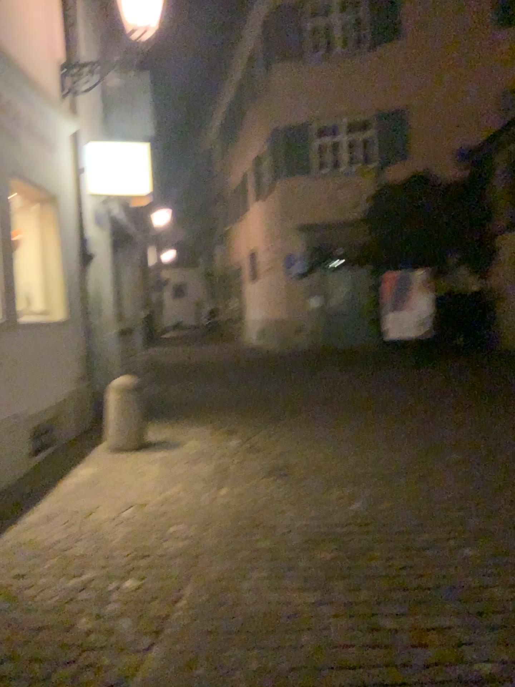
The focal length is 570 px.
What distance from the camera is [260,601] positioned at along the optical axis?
9.04 feet

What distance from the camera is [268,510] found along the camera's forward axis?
396 centimetres

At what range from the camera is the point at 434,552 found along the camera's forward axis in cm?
327

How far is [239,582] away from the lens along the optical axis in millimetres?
2936

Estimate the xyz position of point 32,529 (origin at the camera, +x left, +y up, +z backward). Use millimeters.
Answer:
(1447, -1243, -3689)

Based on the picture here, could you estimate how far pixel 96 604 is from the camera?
2.74 meters

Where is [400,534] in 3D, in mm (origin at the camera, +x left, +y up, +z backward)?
(-884, -1221, -3525)

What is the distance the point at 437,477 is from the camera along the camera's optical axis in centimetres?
464

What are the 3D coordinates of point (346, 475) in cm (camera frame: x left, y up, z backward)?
(-74, -115, -471)

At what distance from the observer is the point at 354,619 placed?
8.49ft

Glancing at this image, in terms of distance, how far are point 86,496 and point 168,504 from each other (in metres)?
0.69

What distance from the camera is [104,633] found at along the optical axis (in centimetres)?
250

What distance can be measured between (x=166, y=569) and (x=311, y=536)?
0.91 meters

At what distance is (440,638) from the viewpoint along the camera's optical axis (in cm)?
244
